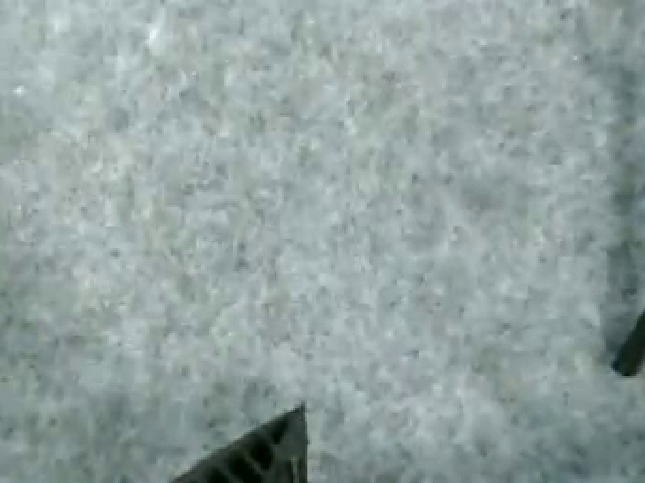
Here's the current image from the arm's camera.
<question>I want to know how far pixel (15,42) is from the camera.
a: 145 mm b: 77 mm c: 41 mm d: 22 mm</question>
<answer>a: 145 mm</answer>
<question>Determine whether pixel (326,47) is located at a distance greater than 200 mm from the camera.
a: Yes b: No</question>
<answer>b: No</answer>
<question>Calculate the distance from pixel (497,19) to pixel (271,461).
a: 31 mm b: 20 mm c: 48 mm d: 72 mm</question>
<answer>d: 72 mm</answer>
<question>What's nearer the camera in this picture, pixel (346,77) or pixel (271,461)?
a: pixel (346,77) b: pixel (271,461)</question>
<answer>b: pixel (271,461)</answer>
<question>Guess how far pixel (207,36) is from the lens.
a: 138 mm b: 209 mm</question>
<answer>a: 138 mm</answer>
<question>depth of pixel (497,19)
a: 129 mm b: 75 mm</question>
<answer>a: 129 mm</answer>
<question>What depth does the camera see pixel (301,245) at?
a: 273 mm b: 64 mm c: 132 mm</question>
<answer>c: 132 mm</answer>
